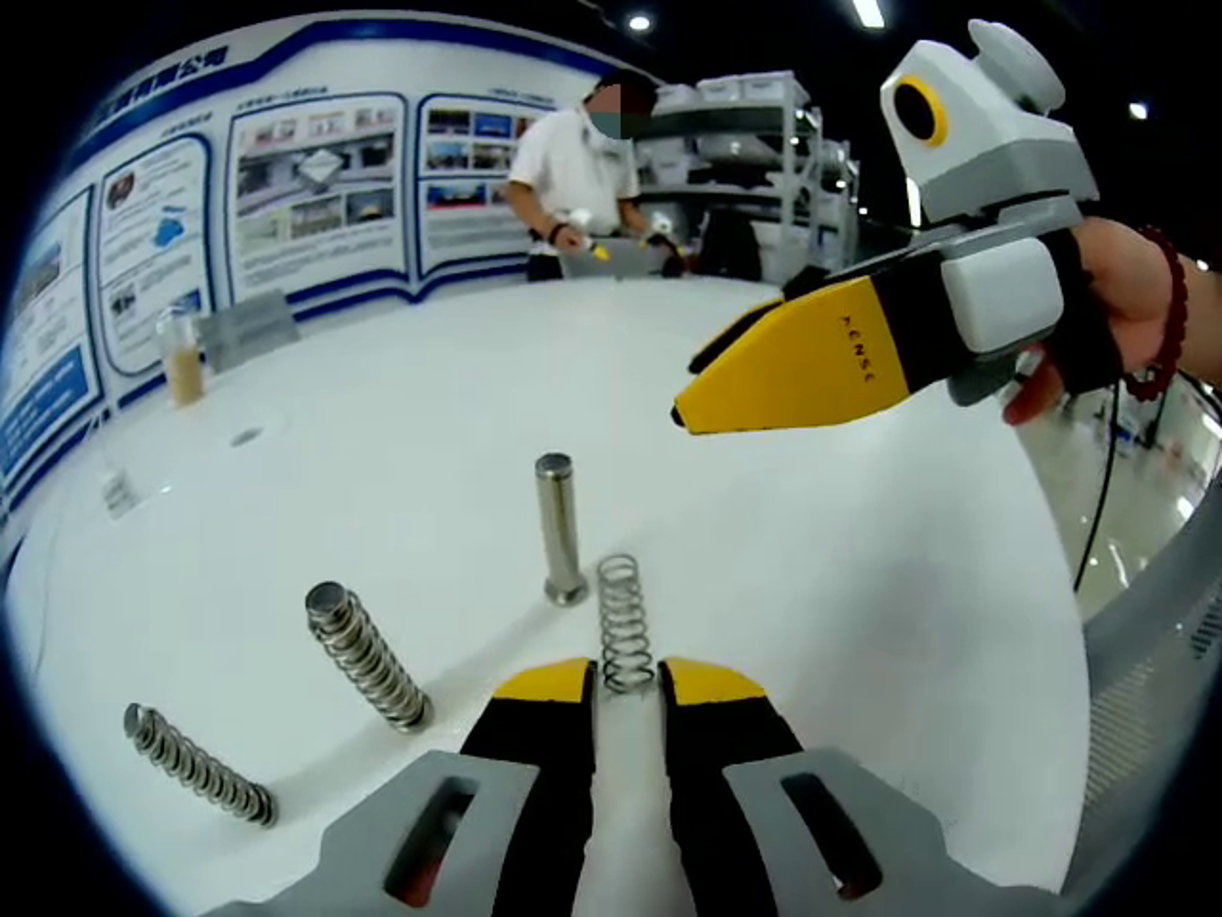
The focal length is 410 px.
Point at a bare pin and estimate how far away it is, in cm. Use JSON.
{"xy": [556, 530], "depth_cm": 12.8}
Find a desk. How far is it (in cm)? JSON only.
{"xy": [860, 575], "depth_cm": 15.4}
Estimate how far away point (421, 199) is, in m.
1.59
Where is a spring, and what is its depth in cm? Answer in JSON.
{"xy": [625, 619], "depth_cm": 13.7}
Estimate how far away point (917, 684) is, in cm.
10.3
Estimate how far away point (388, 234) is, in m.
1.56
